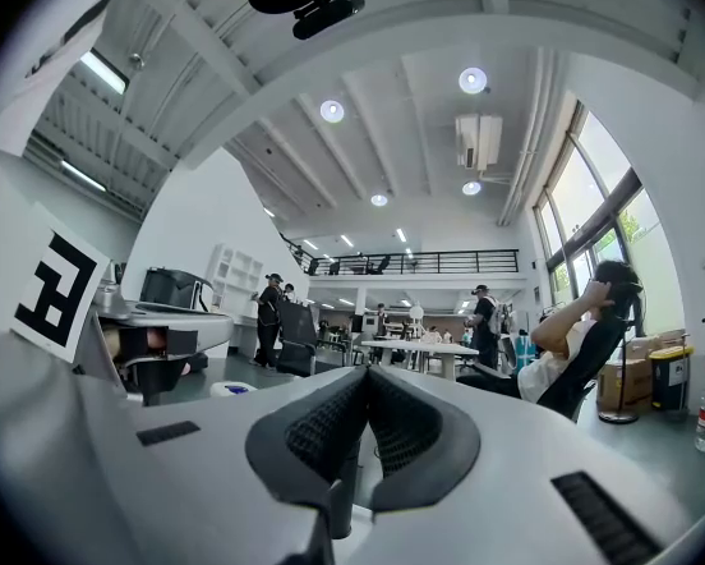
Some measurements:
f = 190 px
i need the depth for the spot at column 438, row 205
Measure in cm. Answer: 562.9 cm
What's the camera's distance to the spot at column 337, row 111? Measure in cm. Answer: 311.8 cm
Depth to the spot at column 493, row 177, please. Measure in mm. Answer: 3972 mm
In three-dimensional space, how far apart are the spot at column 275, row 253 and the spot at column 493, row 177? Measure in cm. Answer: 599.5 cm
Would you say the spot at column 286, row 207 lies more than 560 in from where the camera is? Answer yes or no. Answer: no
